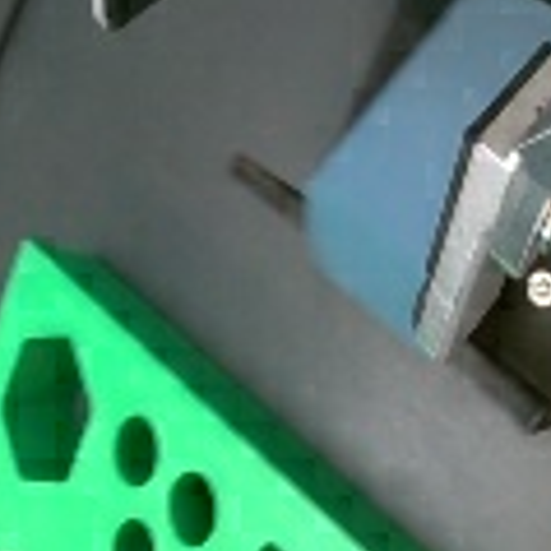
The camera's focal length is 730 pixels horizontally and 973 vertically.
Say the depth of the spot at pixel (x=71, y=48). 39.4 cm
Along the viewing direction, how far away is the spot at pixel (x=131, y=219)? 36.6 cm
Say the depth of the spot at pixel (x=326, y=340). 31.7 cm
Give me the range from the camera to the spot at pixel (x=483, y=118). 11.3 cm
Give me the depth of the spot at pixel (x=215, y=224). 34.6 cm
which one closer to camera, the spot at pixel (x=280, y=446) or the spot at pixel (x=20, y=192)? The spot at pixel (x=280, y=446)
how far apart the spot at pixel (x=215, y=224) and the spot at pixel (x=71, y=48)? 12.3 cm
